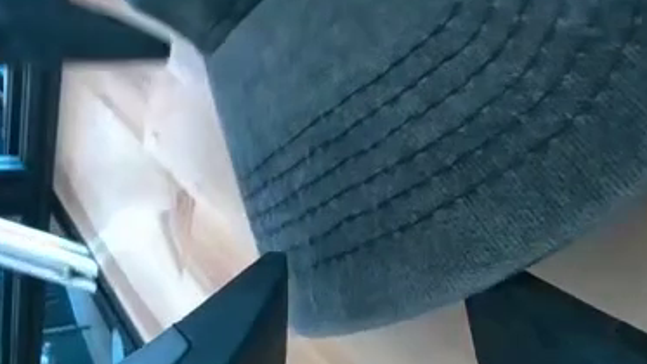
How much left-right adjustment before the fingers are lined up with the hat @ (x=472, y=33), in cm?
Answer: right: 1.5 cm
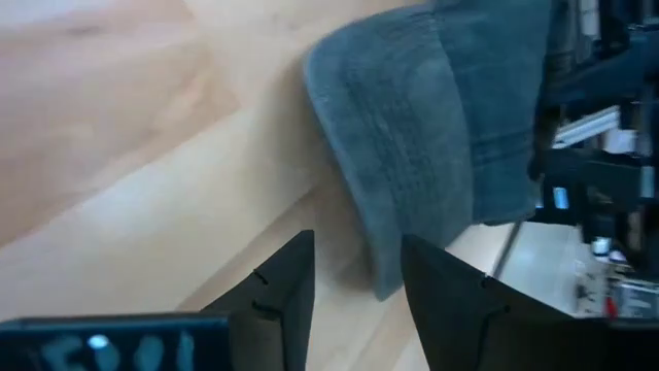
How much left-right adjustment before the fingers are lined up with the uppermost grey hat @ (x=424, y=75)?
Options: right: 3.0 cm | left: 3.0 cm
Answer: right: 3.0 cm
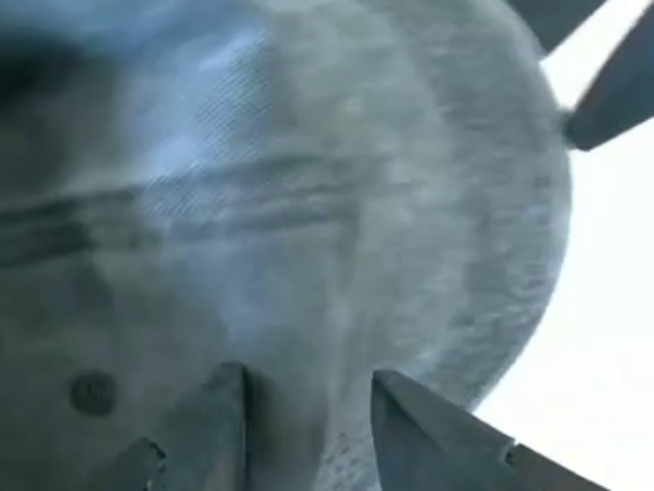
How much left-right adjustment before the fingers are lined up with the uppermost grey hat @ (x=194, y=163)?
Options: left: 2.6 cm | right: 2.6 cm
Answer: left: 2.6 cm
